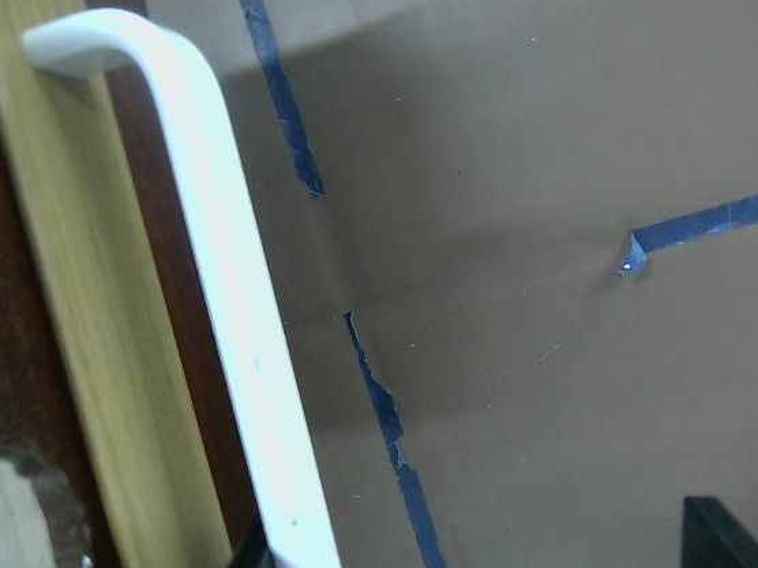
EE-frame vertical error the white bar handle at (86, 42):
0.11 m up
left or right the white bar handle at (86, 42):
Left
